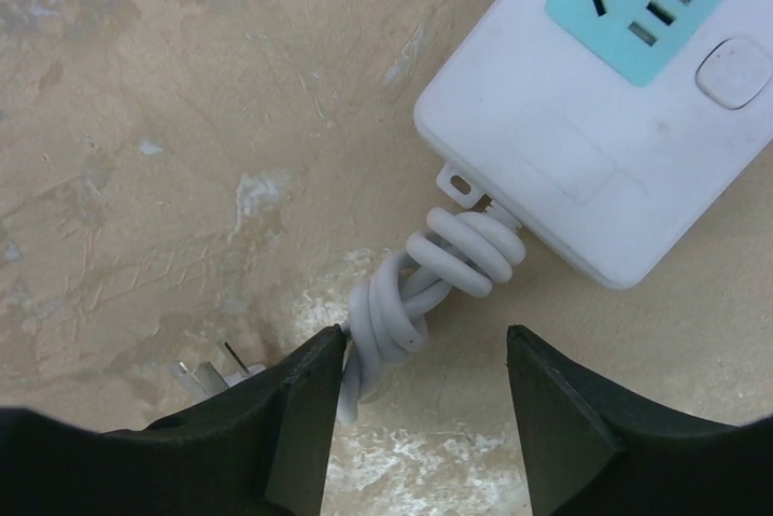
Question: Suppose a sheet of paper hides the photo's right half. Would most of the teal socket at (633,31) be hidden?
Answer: yes

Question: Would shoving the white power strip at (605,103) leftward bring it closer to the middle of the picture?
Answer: yes

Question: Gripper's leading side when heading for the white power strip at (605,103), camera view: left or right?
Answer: right

